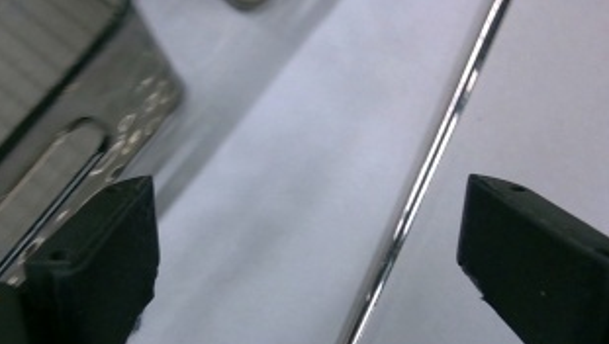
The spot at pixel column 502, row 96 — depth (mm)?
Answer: Close to 184mm.
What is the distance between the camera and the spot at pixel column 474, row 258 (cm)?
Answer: The spot at pixel column 474, row 258 sits about 9.7cm away.
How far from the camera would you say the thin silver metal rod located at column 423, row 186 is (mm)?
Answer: I'd say 178mm.
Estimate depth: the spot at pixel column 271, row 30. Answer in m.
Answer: It's 0.182m away.
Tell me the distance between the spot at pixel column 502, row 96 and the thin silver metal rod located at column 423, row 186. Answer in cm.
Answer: 5.2cm or so.
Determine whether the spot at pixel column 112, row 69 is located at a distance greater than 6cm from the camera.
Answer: Yes
